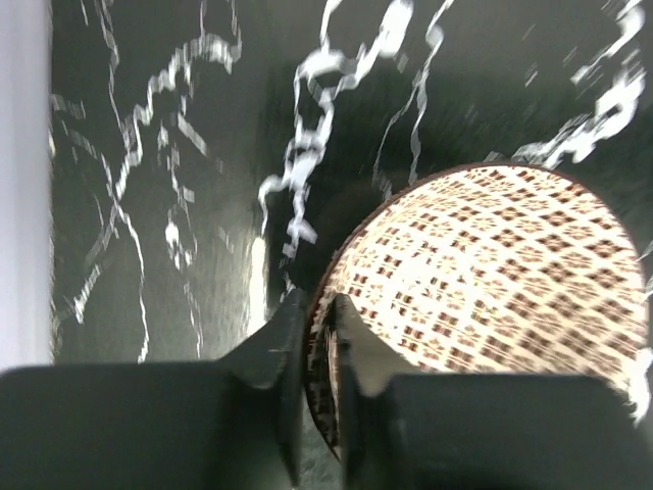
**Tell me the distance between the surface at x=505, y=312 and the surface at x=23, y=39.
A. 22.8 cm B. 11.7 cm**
A.

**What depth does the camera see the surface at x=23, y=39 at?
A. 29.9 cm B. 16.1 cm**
B.

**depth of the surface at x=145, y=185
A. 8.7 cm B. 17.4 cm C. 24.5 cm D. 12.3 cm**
B.

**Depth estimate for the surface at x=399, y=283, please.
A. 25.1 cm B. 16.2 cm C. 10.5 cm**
B.

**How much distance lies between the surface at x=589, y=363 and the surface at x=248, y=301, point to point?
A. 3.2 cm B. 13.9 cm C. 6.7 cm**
B.

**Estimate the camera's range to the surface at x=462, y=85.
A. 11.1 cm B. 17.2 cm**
B.

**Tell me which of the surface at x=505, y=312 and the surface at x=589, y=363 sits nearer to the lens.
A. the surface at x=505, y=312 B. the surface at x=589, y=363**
B.

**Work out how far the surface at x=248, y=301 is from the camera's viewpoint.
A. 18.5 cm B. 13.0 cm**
A.

